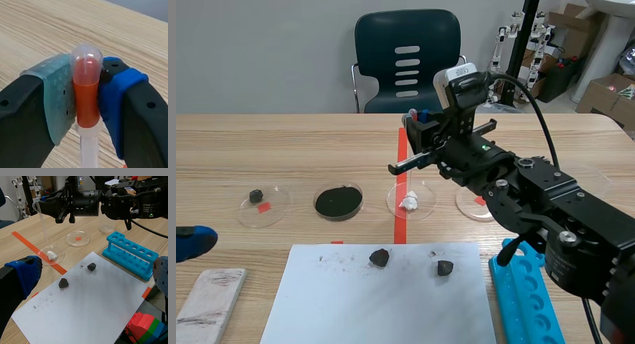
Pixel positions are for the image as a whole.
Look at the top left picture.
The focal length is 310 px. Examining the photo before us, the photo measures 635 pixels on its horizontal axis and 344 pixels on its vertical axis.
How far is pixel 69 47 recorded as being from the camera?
15.63 inches

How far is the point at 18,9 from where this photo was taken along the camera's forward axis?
0.473m

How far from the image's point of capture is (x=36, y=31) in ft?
1.403

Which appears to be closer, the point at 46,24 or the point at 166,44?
the point at 166,44

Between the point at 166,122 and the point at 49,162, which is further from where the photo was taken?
the point at 49,162

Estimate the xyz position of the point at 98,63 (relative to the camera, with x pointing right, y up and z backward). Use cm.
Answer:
(0.5, 0.7, -10.4)

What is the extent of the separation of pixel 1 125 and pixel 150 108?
4.0 cm

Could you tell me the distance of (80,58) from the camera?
10.2cm

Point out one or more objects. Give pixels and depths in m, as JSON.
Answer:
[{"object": "dropper", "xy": [87, 158], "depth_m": 0.129}]

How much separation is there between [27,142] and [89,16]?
1.218ft

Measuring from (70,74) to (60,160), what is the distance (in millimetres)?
190

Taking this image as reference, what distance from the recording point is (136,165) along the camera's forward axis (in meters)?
0.088

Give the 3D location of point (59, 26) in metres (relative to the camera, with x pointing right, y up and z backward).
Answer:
(-0.033, 0.079, -0.432)

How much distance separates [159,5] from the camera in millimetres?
1051

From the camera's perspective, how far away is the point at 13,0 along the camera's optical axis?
0.492m

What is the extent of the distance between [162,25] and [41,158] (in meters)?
0.352

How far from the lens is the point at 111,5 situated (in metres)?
0.459

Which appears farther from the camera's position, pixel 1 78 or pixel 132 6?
pixel 132 6
